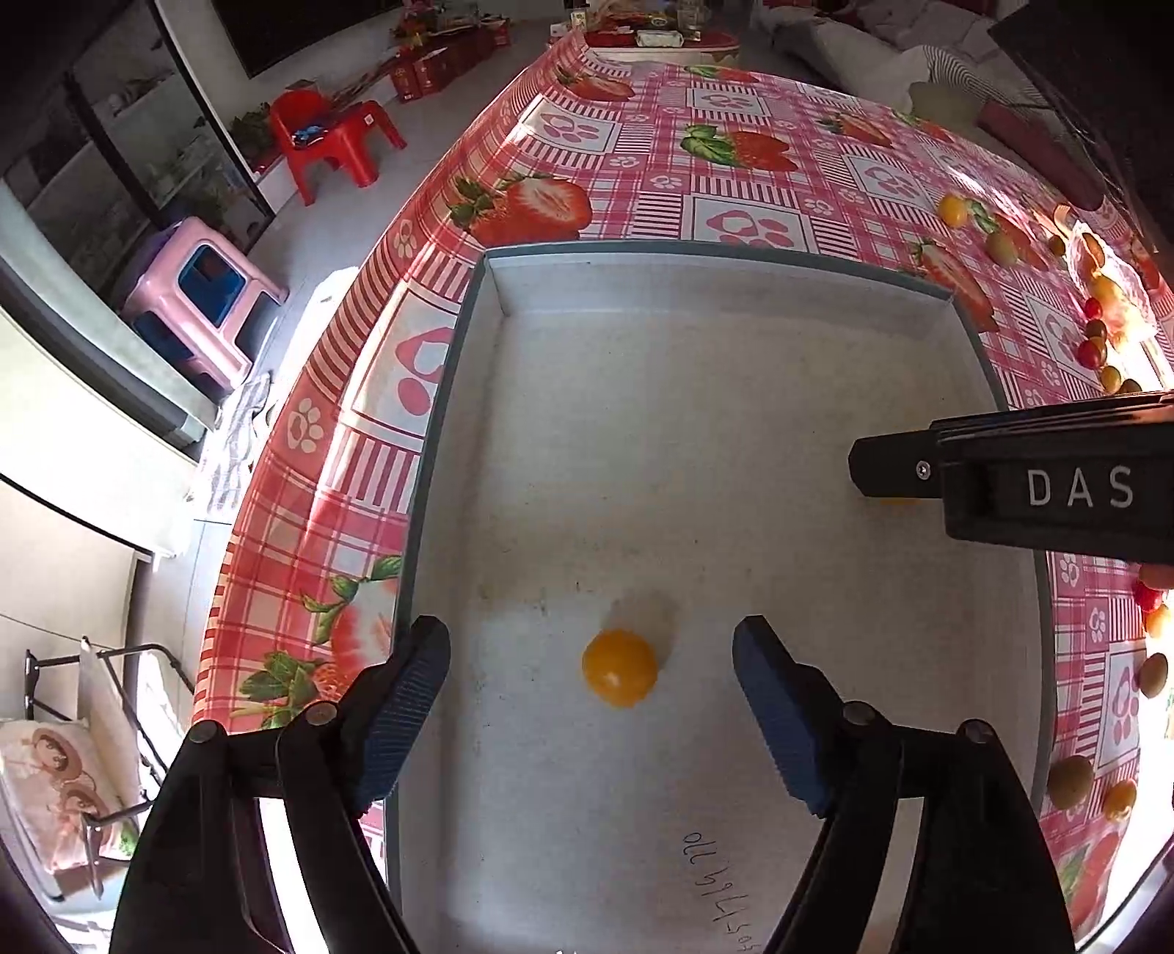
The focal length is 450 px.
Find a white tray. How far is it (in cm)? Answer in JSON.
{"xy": [703, 255], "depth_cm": 15.4}
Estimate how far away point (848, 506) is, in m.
0.143
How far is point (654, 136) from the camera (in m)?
0.255
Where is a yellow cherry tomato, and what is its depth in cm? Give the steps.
Pixel: (618, 668)
Opposite edges: (595, 694), (644, 639)
Span in pixels = √((644 - 595)² + (694 - 639)²) = 74 px
Physical span ≈ 2.0 cm
Distance = focal length · physical span / span in pixels = 450 · 2.0 / 74 = 12.2 cm
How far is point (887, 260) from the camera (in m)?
0.194
